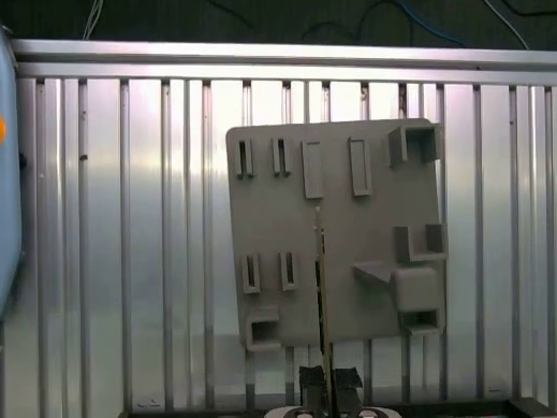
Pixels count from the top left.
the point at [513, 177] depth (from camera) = 17.1 in
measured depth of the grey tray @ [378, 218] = 16.5 in
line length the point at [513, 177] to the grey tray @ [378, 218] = 6.1 in
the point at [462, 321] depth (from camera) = 16.7 in
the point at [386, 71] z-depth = 17.0 in
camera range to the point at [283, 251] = 16.2 in
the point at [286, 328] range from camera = 16.3 in
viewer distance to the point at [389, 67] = 17.3 in
